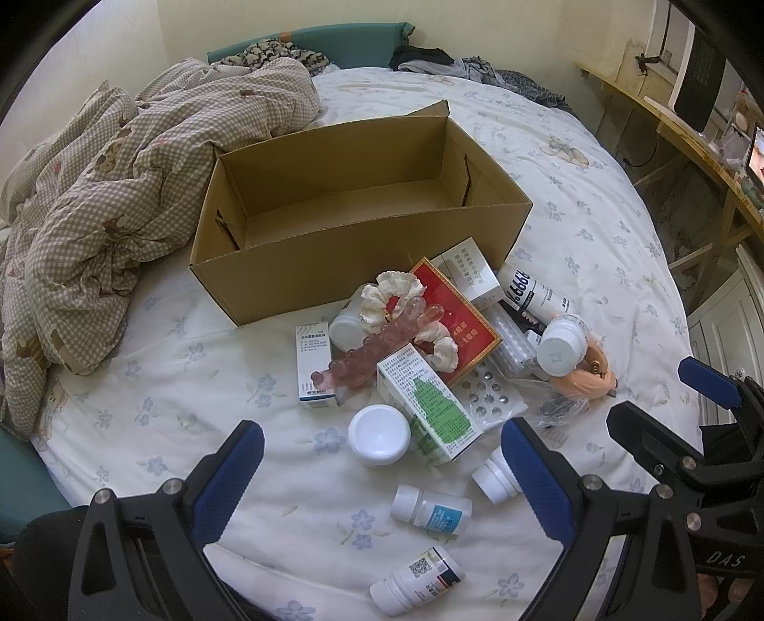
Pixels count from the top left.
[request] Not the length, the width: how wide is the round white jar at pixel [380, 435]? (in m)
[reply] 0.038 meters or so.
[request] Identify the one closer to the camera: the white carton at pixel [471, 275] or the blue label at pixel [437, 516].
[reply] The blue label, by the look of it.
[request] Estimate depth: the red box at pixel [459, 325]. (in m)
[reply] 0.190 meters, roughly.
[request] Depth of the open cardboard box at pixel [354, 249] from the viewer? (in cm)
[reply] About 20.0 centimeters.
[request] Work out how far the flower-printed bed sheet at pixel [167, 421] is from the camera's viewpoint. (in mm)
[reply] Depth: 214 millimeters.
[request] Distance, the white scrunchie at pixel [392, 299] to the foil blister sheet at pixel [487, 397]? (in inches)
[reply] That's roughly 4.0 inches.
